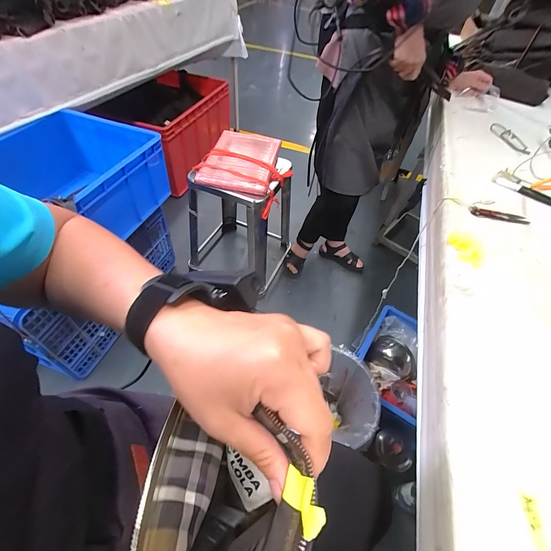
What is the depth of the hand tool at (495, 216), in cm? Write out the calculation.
Edge pixels: (469, 209), (529, 223)
True size parallel to the image plane: about 11.0 cm
Size in pixels = sqrt((529 - 469)^2 + (223 - 209)^2) = 62 px
Focal length: about 300 px
Depth = focal length * true size / size in pixels = 300 * 11.0 / 62 = 53.2 cm
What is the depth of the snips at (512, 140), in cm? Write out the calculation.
Edge pixels: (492, 124), (529, 154)
True size parallel to the image plane: about 11.9 cm
Size in pixels = sqrt((529 - 492)^2 + (154 - 124)^2) = 48 px
Depth = focal length * true size / size in pixels = 300 * 11.9 / 48 = 74.4 cm
